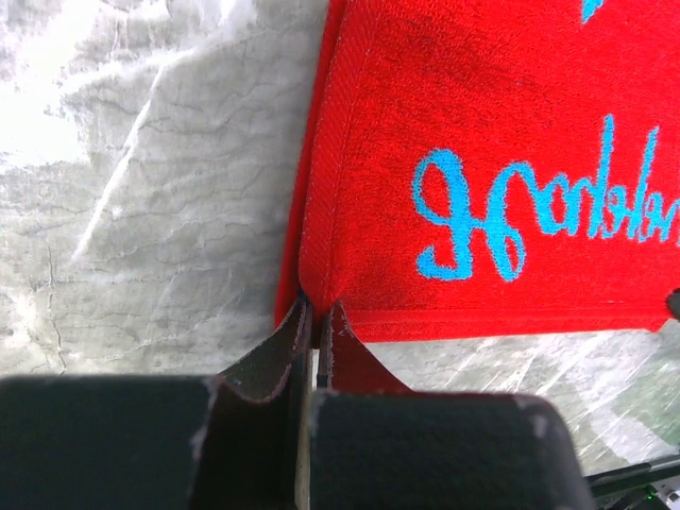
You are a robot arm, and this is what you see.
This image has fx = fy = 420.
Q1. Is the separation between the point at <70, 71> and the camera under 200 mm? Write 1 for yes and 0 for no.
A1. 1

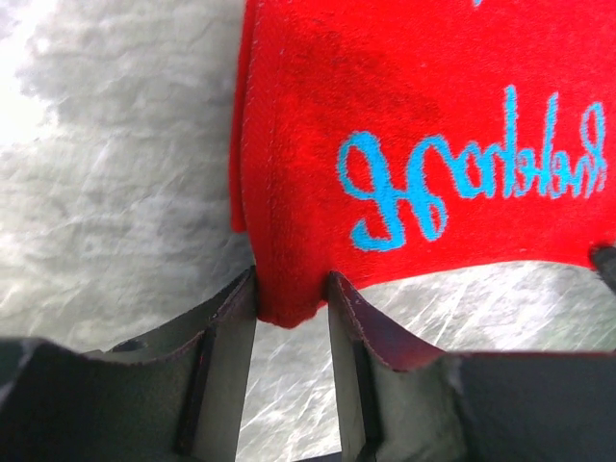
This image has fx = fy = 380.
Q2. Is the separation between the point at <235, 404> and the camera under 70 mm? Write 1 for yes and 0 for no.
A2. 0

